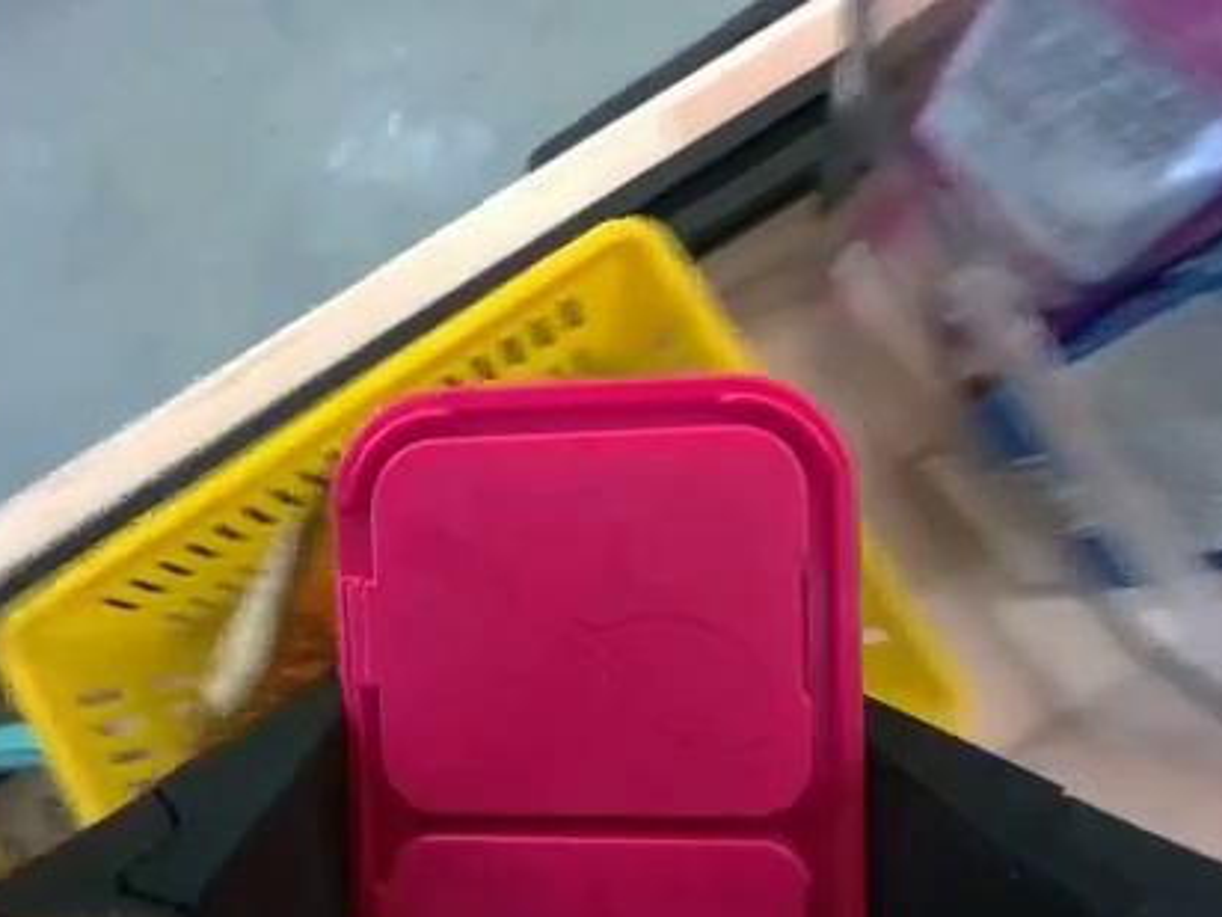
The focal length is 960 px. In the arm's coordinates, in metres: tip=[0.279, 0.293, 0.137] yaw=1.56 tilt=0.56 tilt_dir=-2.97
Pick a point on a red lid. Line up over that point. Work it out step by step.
Red lid: pixel (597, 529)
Going straight down, the gripper lands at: (581, 711)
Offset right in the image: about 0.002 m
Offset up in the image: about 0.015 m
Image right, in the arm's axes = (cos(yaw), sin(yaw)) = (cos(1.56), sin(1.56)) = (0.011, 1.000)
Image up, in the arm's axes = (-sin(yaw), cos(yaw)) = (-1.000, 0.011)
Move = offset right * image right + offset up * image up = 0.002 * (0.011, 1.000) + 0.015 * (-1.000, 0.011) = (-0.015, 0.002) m
Target = tip + move = (0.279, 0.293) + (-0.015, 0.002) = (0.264, 0.295) m
Distance to move = sqrt((-0.015)^2 + 0.002^2) = 0.015 m
Lined up already (within 0.02 m)? 0.015 < 0.02, so yes
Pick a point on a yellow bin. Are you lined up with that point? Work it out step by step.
Yellow bin: pixel (606, 313)
Going straight down, the gripper lands at: (581, 711)
Offset right in the image: about 0.004 m
Offset up in the image: about 0.085 m
Image right, in the arm's axes = (cos(yaw), sin(yaw)) = (cos(1.56), sin(1.56)) = (0.011, 1.000)
Image up, in the arm's axes = (-sin(yaw), cos(yaw)) = (-1.000, 0.011)
Move = offset right * image right + offset up * image up = 0.004 * (0.011, 1.000) + 0.085 * (-1.000, 0.011) = (-0.085, 0.005) m
Target = tip + move = (0.279, 0.293) + (-0.085, 0.005) = (0.194, 0.298) m
Distance to move = sqrt((-0.085)^2 + 0.005^2) = 0.085 m
Lined up (within 0.02 m)? 0.085 >= 0.02, so no
